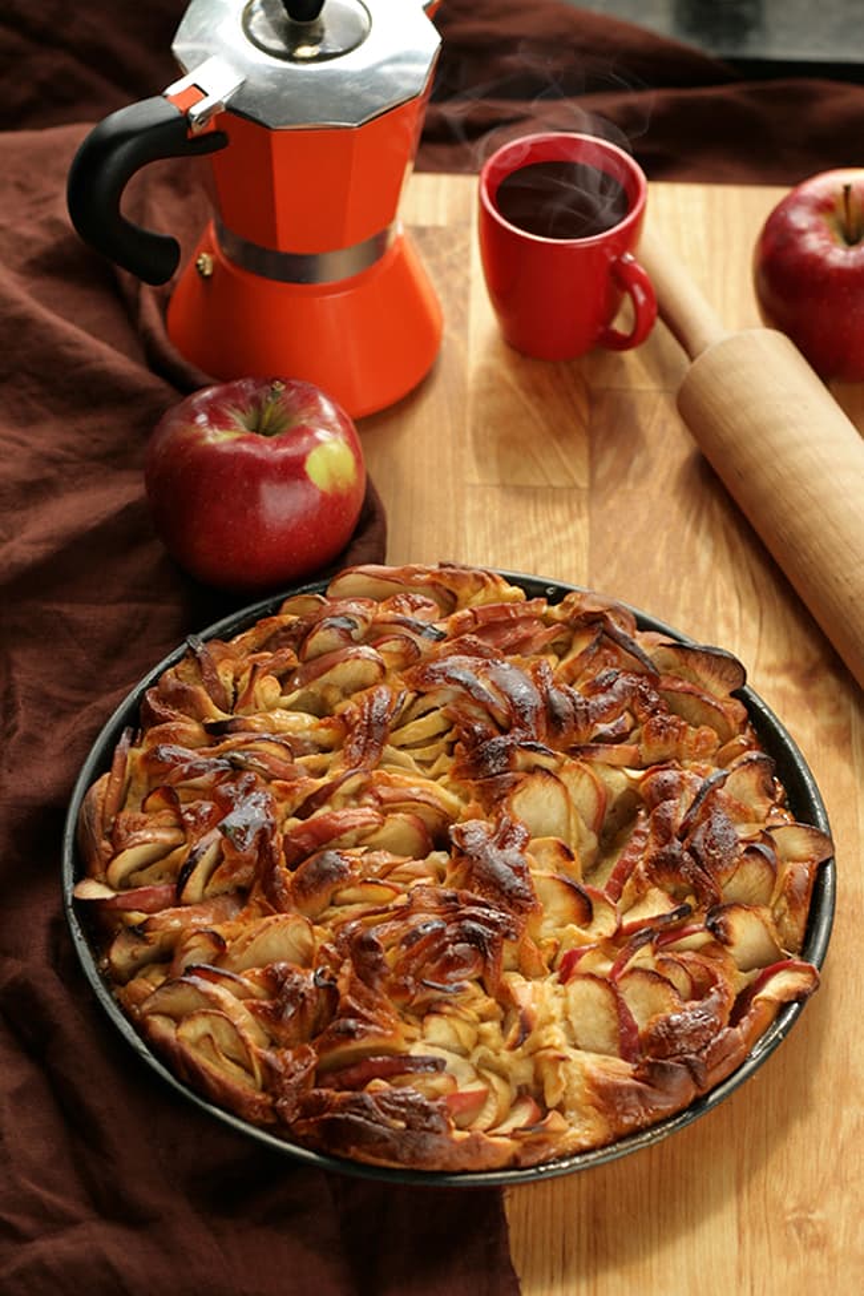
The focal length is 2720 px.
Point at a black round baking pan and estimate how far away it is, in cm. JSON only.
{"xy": [578, 1162], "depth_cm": 88.0}
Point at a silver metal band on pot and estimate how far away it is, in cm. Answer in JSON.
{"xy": [303, 259], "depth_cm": 110.1}
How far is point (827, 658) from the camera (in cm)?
109.1
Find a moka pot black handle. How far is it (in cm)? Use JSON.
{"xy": [116, 173], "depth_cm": 102.1}
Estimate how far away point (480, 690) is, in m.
0.975
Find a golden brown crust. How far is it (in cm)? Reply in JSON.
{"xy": [449, 872], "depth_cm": 93.5}
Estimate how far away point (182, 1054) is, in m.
0.893
